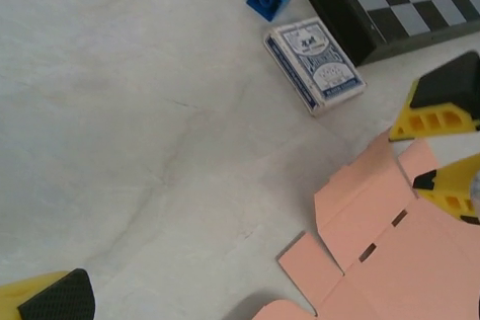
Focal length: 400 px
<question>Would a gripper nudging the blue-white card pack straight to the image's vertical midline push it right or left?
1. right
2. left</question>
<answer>2</answer>
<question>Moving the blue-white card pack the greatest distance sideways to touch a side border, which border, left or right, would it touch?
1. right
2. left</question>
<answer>2</answer>
